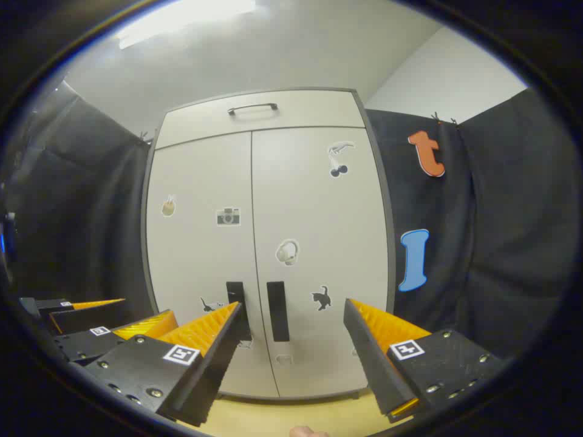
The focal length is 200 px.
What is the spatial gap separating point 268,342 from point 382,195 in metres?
0.360

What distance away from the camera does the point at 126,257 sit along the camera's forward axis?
21.43 inches

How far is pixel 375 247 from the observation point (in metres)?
0.302

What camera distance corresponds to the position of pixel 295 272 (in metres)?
0.295

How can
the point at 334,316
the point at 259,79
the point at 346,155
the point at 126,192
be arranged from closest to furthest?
the point at 334,316 → the point at 346,155 → the point at 126,192 → the point at 259,79

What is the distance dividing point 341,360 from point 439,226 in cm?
67.6

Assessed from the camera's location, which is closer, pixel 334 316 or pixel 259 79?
pixel 334 316

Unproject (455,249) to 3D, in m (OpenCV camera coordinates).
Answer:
(0.691, 0.142, 0.590)

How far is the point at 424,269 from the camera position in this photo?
0.622 meters

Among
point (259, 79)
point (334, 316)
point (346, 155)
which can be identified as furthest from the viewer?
point (259, 79)

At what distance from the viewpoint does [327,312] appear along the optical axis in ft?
0.933

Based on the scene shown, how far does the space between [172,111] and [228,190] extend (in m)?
0.345

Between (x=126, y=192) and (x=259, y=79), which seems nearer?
(x=126, y=192)

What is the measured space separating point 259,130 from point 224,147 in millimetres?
77

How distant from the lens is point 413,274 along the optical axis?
62.9 centimetres

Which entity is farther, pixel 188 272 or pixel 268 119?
pixel 268 119

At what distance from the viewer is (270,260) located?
298 millimetres

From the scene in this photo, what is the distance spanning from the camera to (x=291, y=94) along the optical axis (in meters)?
0.362

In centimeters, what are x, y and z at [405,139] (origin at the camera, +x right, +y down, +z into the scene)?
(49.5, -39.1, 67.3)

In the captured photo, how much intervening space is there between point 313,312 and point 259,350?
0.136 metres

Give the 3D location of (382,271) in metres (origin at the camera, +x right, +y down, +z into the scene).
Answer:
(0.157, 0.102, 0.295)

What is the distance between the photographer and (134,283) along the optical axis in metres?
0.533

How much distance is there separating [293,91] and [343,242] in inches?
15.45
